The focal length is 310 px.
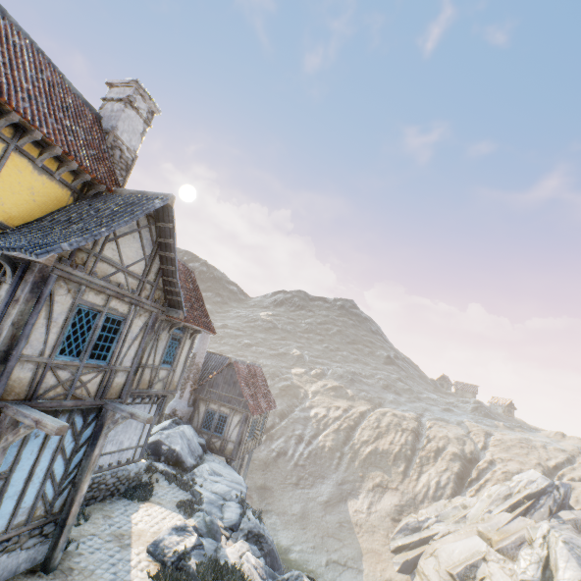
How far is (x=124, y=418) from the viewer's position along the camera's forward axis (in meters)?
8.46

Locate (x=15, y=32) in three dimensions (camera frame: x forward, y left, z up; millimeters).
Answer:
(8151, 7201, 6726)

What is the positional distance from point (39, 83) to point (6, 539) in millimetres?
11141

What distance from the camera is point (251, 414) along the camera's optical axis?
20.1 m

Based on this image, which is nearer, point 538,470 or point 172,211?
point 172,211

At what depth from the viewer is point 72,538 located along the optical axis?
9.10 m

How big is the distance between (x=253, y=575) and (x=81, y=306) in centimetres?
922

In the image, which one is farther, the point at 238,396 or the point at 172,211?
the point at 238,396

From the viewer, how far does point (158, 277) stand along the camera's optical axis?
9.88 metres

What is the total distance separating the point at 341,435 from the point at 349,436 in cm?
194

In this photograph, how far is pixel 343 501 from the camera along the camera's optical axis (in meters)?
37.0

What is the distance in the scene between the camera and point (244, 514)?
13.2m

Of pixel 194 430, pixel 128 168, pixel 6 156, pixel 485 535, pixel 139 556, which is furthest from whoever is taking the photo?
pixel 485 535

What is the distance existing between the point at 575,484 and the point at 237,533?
46.8m

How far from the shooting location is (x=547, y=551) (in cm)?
2277

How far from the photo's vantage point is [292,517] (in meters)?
33.6

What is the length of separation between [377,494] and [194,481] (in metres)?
32.4

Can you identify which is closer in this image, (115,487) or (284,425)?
(115,487)

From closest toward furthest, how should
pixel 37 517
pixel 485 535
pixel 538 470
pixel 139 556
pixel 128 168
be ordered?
pixel 37 517 < pixel 139 556 < pixel 128 168 < pixel 485 535 < pixel 538 470

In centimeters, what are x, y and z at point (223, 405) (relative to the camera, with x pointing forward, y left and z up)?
(2099, 454, -774)

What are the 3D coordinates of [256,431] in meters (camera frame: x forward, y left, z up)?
(23.48, 2.57, -10.57)

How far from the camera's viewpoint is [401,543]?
31.1m

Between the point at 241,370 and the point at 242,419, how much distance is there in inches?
130
